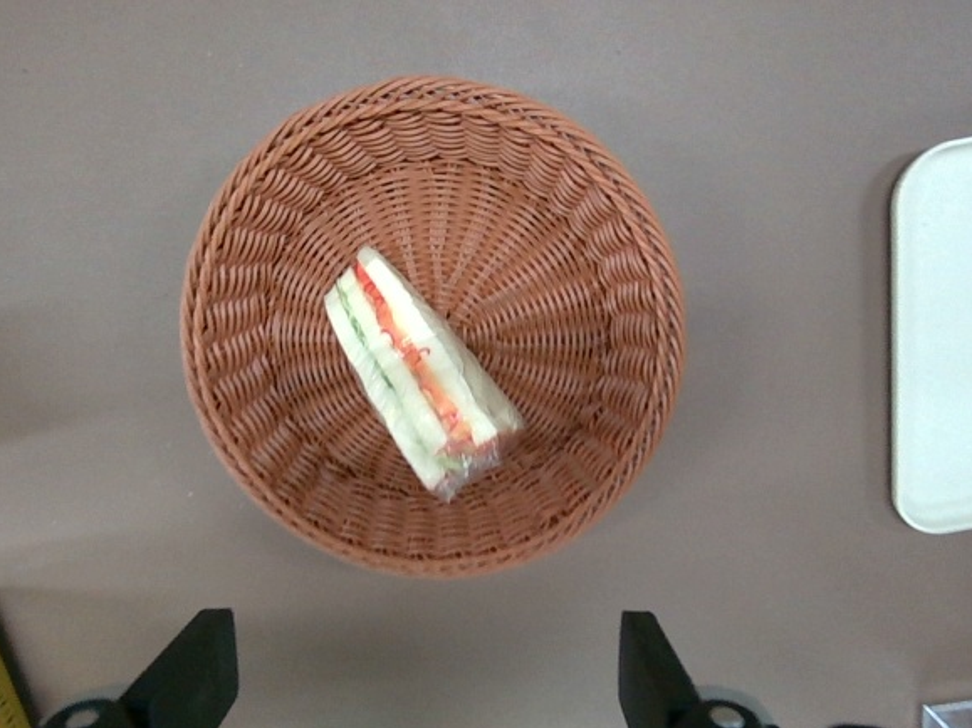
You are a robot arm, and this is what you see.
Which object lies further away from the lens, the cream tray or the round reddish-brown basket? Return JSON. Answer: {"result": "cream tray"}
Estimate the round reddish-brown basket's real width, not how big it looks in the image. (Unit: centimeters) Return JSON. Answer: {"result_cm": 28.8}
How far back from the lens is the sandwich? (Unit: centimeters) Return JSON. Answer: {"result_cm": 33.6}
